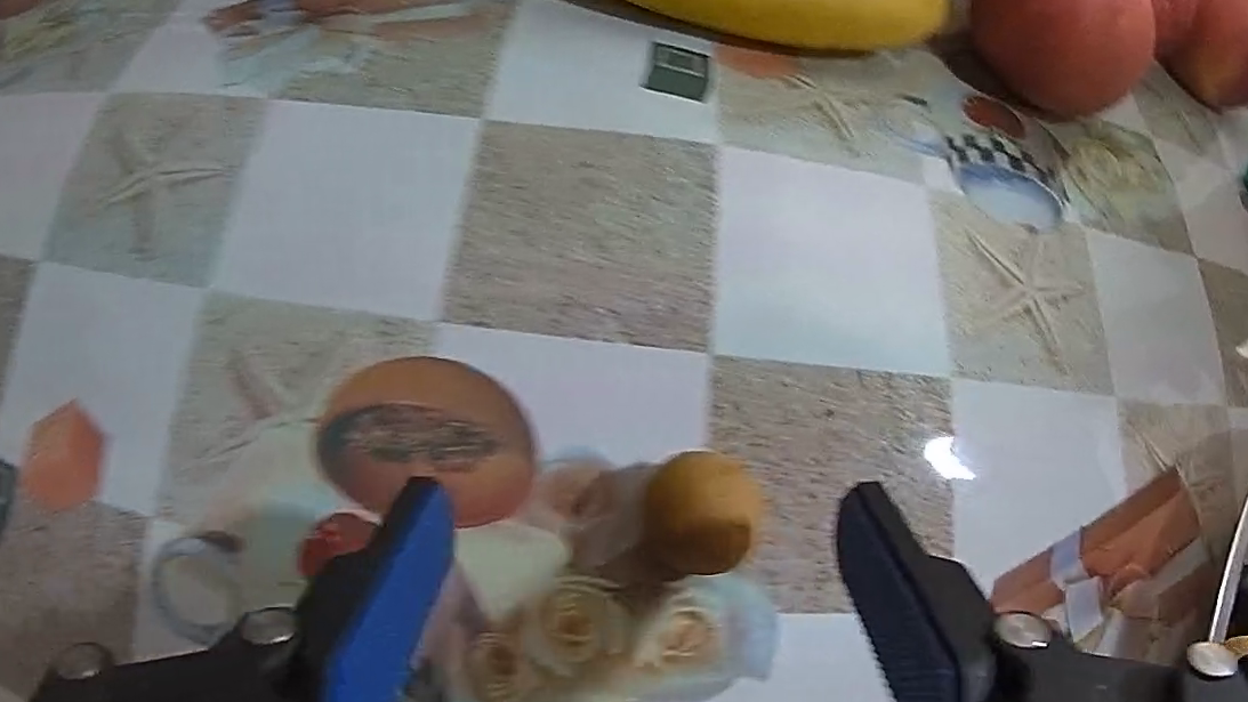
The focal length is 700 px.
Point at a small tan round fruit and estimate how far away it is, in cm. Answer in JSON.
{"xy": [705, 505], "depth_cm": 13.6}
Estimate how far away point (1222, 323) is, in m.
0.202
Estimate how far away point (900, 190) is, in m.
0.199
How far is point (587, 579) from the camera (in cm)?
14.7
